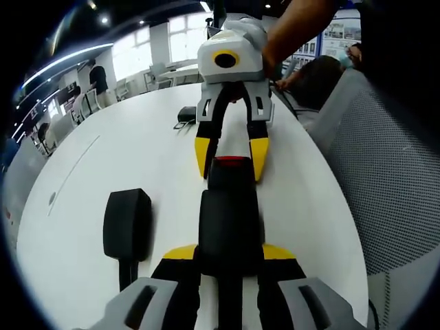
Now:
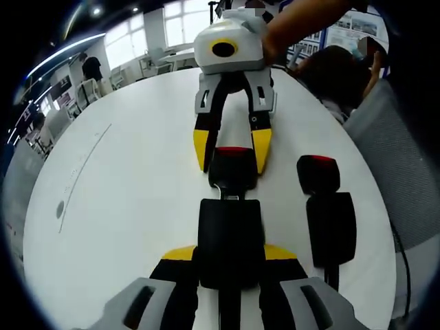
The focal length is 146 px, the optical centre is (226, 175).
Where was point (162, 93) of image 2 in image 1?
[144, 108]
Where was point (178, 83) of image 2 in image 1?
[160, 99]
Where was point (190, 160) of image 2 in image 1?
[138, 161]
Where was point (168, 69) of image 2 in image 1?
[168, 85]
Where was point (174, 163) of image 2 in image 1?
[127, 163]
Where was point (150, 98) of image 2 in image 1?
[134, 112]
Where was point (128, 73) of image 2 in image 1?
[132, 86]
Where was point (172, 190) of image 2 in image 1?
[120, 182]
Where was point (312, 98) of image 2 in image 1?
[280, 105]
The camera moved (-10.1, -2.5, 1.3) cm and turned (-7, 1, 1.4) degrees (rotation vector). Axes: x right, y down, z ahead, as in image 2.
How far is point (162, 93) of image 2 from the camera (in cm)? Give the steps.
Match in image 1: (144, 108)
Lens distortion: too large to triangulate
Estimated depth ~ 34.8 cm
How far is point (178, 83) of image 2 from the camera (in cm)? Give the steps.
Match in image 1: (160, 99)
Lens distortion: too large to triangulate
Estimated depth ~ 39.5 cm
